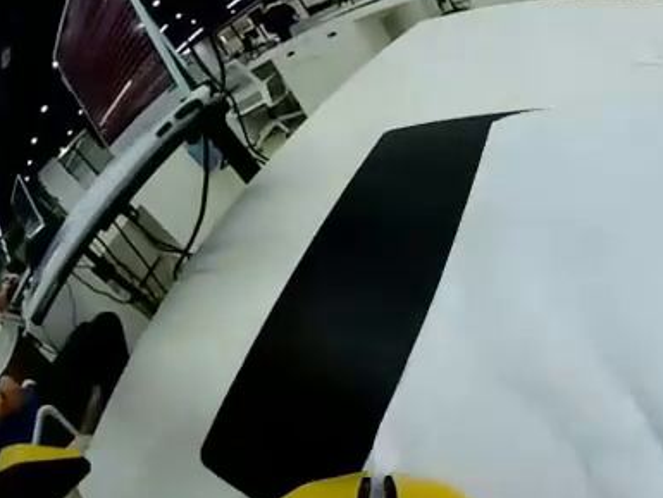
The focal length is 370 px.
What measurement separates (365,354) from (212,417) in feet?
0.345

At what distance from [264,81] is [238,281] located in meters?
2.924

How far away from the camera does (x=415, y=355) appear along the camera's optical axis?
0.151 m

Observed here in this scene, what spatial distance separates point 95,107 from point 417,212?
0.515 metres

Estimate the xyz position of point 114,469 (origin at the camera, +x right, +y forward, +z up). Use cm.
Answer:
(-18.2, 21.4, -16.3)

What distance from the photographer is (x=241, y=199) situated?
0.424m

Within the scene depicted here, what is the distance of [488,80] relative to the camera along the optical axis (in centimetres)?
34.1

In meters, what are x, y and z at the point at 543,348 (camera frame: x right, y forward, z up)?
(0.082, 0.119, -0.036)

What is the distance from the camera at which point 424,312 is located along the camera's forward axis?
16.7 centimetres

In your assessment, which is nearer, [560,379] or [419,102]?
[560,379]

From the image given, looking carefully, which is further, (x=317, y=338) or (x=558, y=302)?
(x=317, y=338)

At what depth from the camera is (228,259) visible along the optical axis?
32.7cm

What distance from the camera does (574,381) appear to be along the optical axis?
0.103m

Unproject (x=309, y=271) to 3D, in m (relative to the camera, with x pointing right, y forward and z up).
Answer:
(-0.015, 0.243, -0.015)

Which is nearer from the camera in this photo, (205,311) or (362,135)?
(205,311)

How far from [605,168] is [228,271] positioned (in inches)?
11.58

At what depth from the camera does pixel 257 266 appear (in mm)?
286

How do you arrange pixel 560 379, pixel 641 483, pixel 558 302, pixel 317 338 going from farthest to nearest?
pixel 317 338
pixel 558 302
pixel 560 379
pixel 641 483

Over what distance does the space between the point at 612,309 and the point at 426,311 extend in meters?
0.087

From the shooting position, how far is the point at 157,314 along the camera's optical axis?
343 mm

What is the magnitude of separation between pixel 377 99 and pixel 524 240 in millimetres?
340

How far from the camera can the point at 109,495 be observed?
19.7cm

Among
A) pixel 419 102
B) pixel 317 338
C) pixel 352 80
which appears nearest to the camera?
pixel 317 338
